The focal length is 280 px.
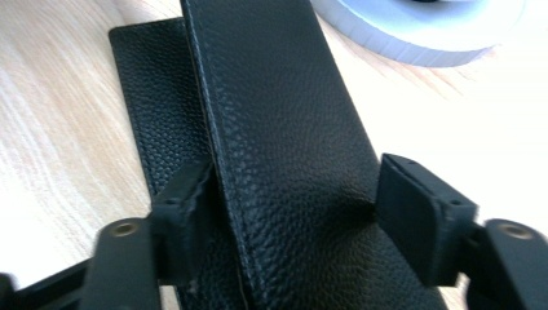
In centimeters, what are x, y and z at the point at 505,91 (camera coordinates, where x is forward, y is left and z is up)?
(17.6, -14.6, 4.0)

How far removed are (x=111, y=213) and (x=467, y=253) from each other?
0.393 feet

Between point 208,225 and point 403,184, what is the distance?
2.16 inches

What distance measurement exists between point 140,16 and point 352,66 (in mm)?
116

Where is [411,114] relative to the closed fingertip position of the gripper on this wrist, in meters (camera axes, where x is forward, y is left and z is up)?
(0.044, -0.068, 0.029)

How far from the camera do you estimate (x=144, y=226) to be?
0.061 metres

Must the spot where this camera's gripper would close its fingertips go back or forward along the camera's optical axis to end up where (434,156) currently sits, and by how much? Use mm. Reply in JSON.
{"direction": "forward", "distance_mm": 39}

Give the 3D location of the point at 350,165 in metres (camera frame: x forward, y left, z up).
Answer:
(0.095, -0.026, -0.004)

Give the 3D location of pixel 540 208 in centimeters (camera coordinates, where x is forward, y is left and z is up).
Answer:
(15.4, -14.7, -3.0)

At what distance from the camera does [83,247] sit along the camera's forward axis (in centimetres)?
10.7

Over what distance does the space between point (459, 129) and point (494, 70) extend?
57 mm

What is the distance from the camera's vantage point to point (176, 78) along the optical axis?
5.01 inches

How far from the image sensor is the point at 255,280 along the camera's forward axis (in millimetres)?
70

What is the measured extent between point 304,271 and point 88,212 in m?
0.090

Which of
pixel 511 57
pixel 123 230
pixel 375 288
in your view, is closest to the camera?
pixel 123 230

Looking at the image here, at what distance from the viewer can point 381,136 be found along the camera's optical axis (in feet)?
0.488

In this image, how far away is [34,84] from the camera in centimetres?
12.2

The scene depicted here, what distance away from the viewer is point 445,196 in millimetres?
65

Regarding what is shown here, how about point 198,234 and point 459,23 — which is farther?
point 459,23

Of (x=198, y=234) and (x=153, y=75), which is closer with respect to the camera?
(x=198, y=234)

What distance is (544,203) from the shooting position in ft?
0.510

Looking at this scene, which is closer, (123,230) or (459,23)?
(123,230)

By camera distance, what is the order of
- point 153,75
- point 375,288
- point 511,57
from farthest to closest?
point 511,57 → point 153,75 → point 375,288

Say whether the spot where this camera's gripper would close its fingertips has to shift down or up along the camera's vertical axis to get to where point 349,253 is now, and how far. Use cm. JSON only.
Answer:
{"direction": "down", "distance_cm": 2.3}

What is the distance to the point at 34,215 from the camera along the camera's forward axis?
0.353 feet

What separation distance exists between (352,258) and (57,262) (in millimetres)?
107

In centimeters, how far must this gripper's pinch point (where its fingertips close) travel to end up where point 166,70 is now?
7.5
